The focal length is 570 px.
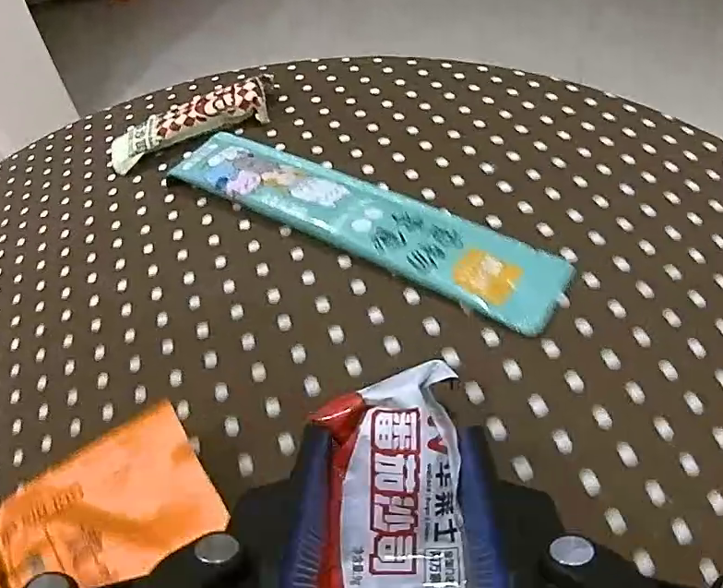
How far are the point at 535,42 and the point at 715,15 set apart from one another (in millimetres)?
808

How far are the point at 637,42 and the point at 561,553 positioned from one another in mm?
1875

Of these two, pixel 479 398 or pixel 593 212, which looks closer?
pixel 479 398

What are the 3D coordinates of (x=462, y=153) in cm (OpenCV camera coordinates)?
(3.5, -4.9, 19.2)

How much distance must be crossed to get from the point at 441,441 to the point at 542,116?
0.443 feet

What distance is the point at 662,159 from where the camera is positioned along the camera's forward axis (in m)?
0.18

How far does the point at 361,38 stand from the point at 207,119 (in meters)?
1.71

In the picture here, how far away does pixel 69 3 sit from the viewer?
2.83 m

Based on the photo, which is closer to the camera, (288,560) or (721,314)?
(288,560)

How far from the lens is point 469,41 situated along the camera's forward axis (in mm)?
1636

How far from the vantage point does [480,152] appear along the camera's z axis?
190 millimetres

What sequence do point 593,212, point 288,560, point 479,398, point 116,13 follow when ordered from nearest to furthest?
point 288,560 < point 479,398 < point 593,212 < point 116,13

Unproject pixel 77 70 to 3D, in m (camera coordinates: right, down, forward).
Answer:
(-1.201, -0.940, 2.064)

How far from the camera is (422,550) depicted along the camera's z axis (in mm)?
107

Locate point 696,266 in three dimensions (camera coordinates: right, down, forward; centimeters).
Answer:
(9.8, -0.9, 14.6)

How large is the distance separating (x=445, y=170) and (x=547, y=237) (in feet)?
0.15

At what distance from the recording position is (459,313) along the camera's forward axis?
149 mm

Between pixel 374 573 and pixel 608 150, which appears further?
pixel 608 150

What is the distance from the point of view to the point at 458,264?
154mm

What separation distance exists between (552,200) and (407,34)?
1745 millimetres

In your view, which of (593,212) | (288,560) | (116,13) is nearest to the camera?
(288,560)

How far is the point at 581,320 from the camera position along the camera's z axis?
0.465ft

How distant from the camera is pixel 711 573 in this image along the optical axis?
9.6cm
